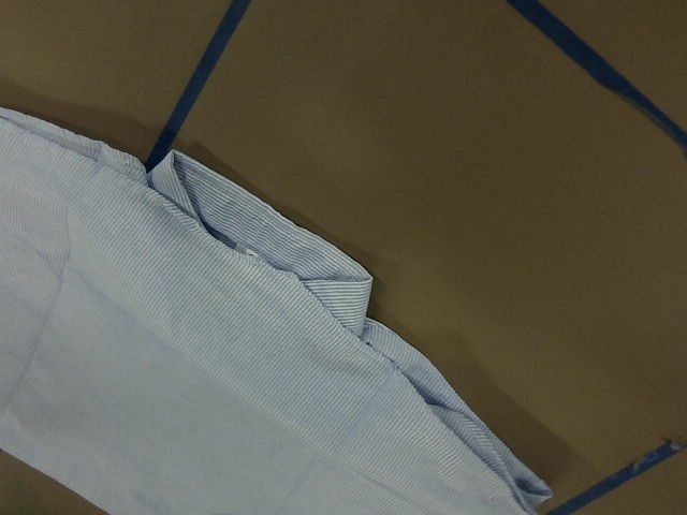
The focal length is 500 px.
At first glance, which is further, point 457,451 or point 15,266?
point 15,266

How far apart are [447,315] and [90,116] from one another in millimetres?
282

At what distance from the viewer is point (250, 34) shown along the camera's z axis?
0.301 m

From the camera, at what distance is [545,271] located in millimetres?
310

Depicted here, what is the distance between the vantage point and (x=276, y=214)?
33.5cm

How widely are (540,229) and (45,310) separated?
0.378 metres

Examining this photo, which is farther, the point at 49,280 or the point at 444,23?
the point at 49,280

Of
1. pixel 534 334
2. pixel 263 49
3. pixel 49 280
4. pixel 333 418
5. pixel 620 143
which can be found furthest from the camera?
pixel 49 280

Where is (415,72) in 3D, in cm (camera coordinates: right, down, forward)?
(4.1, -10.6, 28.7)

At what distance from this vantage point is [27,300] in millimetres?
402

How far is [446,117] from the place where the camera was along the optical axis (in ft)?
0.957

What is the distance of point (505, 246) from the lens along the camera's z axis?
0.310 m

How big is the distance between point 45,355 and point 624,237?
1.476 ft

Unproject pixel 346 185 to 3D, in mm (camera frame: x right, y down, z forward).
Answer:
(1, -46, 322)

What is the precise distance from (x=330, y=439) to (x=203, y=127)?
0.239 meters

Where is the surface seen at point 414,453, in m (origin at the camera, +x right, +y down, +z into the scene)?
(0.049, 0.139, 0.350)

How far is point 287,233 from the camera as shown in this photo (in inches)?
13.19

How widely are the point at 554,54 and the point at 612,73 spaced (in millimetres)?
32

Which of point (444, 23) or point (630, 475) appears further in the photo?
point (630, 475)

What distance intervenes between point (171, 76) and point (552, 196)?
251 millimetres

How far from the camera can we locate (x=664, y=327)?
0.995ft

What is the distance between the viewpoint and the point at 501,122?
0.285m

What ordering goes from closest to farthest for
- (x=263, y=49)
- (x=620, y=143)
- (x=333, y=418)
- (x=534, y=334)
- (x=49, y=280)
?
(x=620, y=143), (x=263, y=49), (x=534, y=334), (x=333, y=418), (x=49, y=280)
